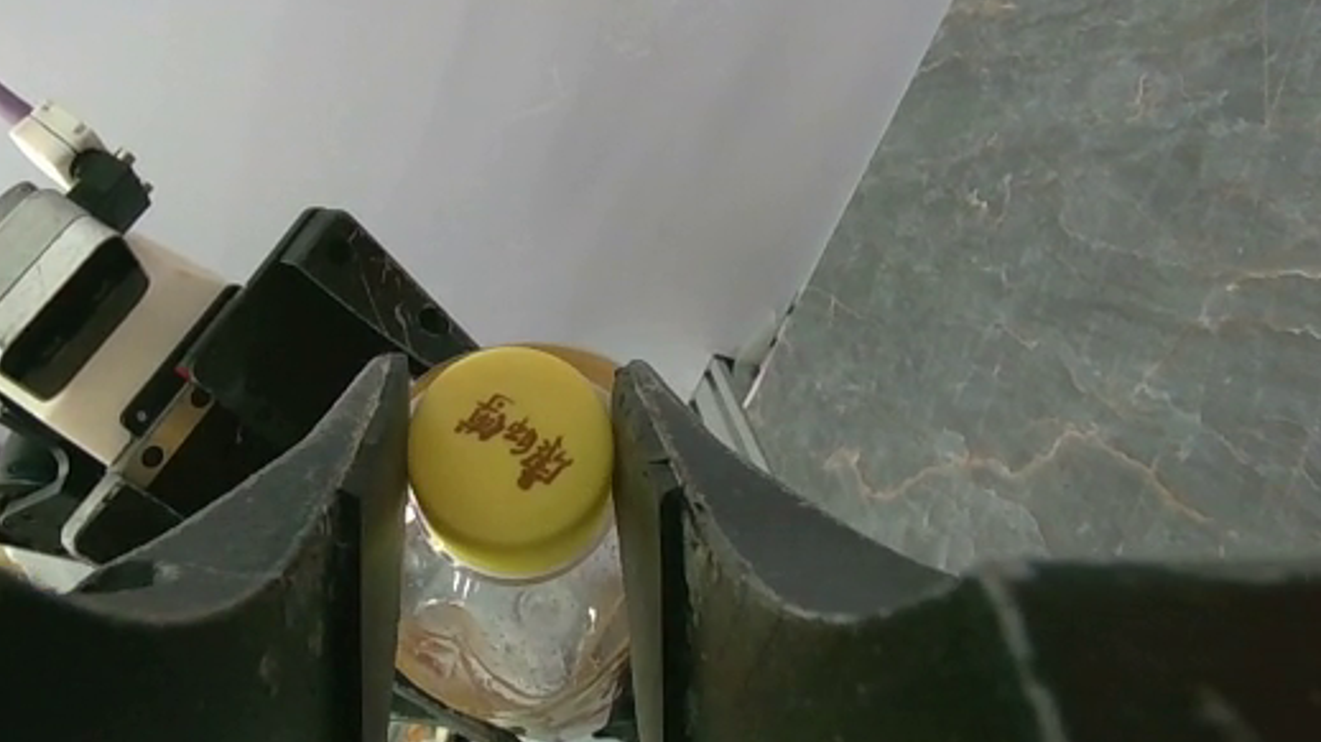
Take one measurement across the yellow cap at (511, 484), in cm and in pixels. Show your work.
Actual span ≈ 3.0 cm
Endpoints: (511, 348), (511, 574)
Span in the image = 574 - 348 = 226 px
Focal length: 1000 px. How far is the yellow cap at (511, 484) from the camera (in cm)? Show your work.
Depth = focal length × actual span / span in the image = 1000 × 3.0 / 226 = 13.3 cm
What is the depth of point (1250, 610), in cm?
3.4
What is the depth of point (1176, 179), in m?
0.417
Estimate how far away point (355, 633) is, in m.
0.091
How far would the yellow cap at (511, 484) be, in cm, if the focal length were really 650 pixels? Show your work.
Depth = focal length × actual span / span in the image = 650 × 3.0 / 226 = 8.6 cm
